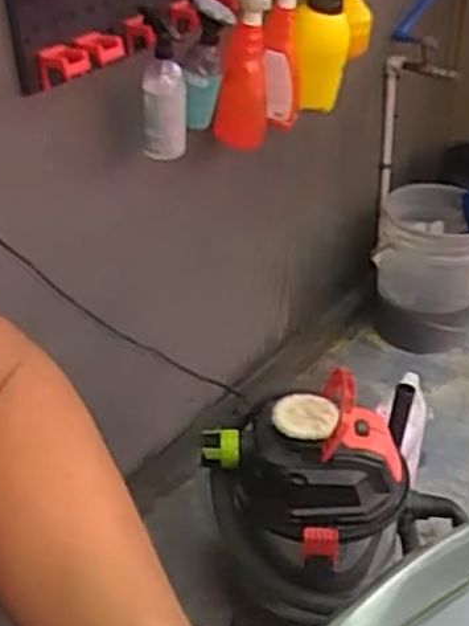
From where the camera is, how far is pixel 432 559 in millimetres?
554

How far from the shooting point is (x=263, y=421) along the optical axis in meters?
1.413

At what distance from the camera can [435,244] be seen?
215.5 cm

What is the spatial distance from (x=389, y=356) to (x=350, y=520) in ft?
3.146

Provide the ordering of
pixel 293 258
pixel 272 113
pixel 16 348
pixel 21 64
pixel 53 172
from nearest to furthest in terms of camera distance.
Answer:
pixel 16 348, pixel 21 64, pixel 53 172, pixel 272 113, pixel 293 258

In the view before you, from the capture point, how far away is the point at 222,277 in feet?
6.016

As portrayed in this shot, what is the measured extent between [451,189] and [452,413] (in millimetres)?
661

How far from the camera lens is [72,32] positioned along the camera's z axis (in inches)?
51.18

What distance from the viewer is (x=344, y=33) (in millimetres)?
1693

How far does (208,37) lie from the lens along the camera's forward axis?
1472 mm

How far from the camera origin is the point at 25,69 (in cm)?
127.2

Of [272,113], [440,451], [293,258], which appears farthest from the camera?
[293,258]

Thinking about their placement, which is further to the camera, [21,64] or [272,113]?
[272,113]

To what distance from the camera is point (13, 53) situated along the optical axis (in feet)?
4.175

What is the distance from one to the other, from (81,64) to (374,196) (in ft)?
4.439

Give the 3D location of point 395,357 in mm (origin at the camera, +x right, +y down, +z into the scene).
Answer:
(426, 120, 2247)

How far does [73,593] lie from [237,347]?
65.13 inches

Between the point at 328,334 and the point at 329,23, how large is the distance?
0.870m

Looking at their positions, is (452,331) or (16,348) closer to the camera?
(16,348)

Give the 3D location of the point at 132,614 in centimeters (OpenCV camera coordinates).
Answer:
(-4.0, 11.8, 32.7)

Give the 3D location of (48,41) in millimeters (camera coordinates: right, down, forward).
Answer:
(-264, -382, 1259)

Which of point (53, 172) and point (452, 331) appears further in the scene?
point (452, 331)

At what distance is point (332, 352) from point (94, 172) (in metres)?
1.012
